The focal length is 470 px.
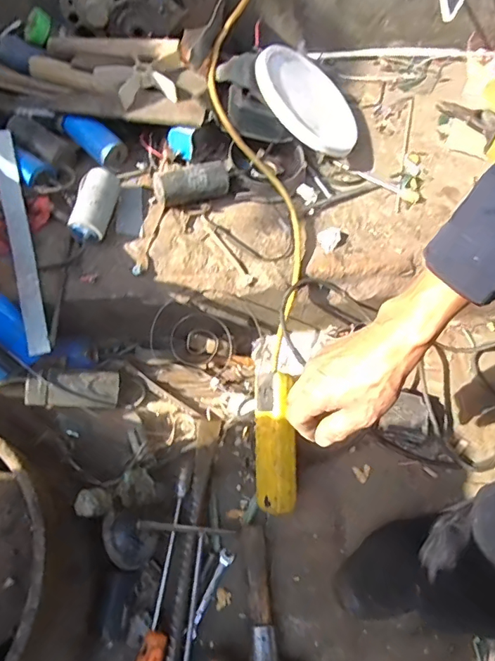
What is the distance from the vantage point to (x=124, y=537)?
59.2 cm

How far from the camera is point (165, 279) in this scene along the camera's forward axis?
0.701 m

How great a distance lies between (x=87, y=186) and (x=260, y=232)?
0.856 feet

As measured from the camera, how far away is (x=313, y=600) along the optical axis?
0.624 metres

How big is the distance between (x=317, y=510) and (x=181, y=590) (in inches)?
8.57

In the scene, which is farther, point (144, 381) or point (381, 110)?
point (381, 110)

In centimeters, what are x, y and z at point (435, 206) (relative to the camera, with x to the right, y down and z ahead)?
(31.0, -20.3, 77.7)

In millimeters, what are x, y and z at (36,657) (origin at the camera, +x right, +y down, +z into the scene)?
(-230, 355, 503)

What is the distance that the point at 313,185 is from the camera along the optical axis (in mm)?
766

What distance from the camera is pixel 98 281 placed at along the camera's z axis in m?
0.679

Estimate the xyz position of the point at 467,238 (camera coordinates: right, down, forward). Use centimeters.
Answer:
(16.6, -6.9, 35.6)

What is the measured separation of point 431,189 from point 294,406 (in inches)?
21.45

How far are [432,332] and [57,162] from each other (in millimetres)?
626

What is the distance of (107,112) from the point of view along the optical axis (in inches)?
28.35

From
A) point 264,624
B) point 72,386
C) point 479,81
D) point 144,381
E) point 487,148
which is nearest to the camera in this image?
point 264,624

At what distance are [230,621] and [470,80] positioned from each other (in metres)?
1.065

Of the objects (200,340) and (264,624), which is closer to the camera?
(264,624)

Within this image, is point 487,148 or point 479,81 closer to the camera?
point 487,148

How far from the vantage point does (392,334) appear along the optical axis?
39.6 cm

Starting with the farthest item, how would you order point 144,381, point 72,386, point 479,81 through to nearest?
1. point 479,81
2. point 144,381
3. point 72,386

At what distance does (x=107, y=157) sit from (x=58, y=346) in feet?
1.001

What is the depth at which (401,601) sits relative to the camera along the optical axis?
23.38 inches

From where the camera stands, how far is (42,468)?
606 millimetres
